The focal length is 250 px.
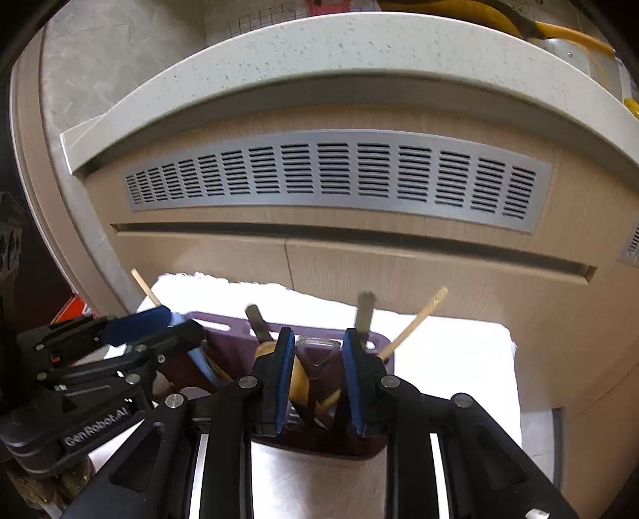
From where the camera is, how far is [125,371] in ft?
0.279

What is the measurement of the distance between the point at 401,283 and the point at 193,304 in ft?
1.019

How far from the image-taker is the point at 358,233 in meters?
0.278

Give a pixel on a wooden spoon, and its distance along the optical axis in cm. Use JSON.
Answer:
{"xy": [300, 379], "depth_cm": 16.7}

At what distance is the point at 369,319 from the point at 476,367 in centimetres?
19.8

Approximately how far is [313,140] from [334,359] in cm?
19.1

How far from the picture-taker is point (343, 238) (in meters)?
0.284

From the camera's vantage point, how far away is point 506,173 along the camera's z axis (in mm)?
165

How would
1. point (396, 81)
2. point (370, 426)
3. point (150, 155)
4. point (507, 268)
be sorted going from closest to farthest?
point (370, 426), point (396, 81), point (507, 268), point (150, 155)

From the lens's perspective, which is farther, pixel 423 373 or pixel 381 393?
pixel 423 373

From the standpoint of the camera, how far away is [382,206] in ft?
0.759

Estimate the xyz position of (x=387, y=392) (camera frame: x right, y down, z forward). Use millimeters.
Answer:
(23, 40, 73)

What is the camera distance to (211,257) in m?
0.364

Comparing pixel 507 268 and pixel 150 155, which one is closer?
pixel 507 268

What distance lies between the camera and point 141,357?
0.319 feet

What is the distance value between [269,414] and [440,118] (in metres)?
0.231

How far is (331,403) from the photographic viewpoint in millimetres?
177

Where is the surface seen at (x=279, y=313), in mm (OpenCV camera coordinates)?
(-52, 58, 331)
